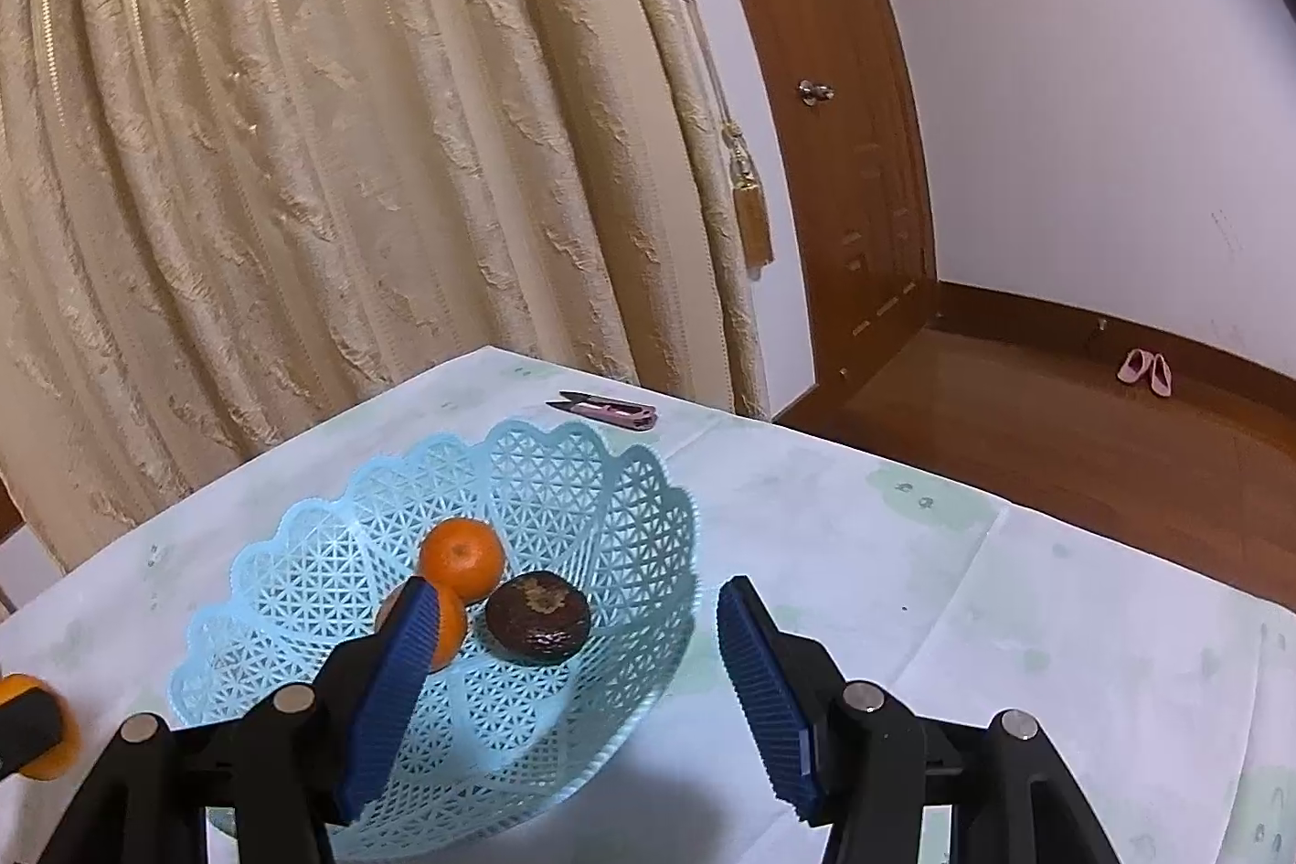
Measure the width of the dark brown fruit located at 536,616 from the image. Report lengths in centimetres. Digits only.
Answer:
4.0
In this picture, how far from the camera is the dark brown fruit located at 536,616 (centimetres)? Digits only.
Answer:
19.9
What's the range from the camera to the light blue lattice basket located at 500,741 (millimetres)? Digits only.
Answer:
180
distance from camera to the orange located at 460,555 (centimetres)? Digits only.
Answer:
23.0
